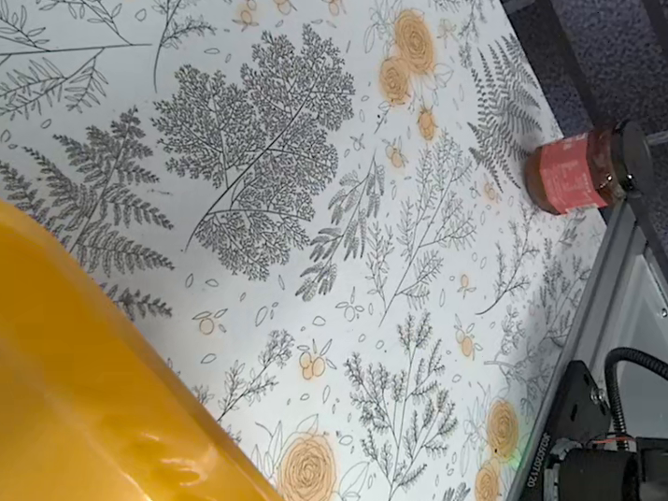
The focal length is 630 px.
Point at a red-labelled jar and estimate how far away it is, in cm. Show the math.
Pixel: (589, 169)
Endpoints: (577, 135), (600, 207)
Span in the image = √((600 − 577)² + (207 − 135)²) = 76 px
Real span ≈ 5.4 cm
Distance from the camera = focal length × real span ÷ span in the image = 630 × 5.4 ÷ 76 = 44.8 cm
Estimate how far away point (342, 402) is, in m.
0.348
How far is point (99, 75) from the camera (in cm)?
28.0
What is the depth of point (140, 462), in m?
0.255
